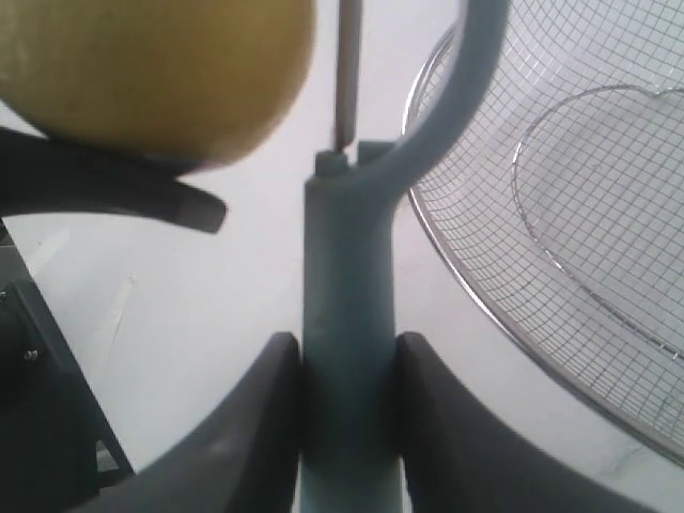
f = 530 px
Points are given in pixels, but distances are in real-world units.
- distance from the point at (193, 211) to the point at (662, 134): 27.5 cm
- the point at (488, 245) camera depth: 30.3 cm
- sensor-to-point at (561, 111) distance: 31.0 cm
